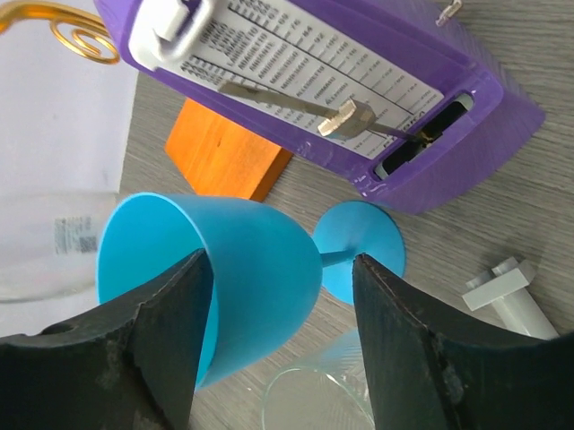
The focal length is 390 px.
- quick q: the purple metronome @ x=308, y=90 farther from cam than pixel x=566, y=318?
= no
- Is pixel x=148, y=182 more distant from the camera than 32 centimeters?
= yes
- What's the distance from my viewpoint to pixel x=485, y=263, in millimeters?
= 227
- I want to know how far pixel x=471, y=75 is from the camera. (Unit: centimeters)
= 16.4
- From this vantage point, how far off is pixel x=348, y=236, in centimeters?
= 28.1
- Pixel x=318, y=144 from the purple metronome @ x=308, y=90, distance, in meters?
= 0.039
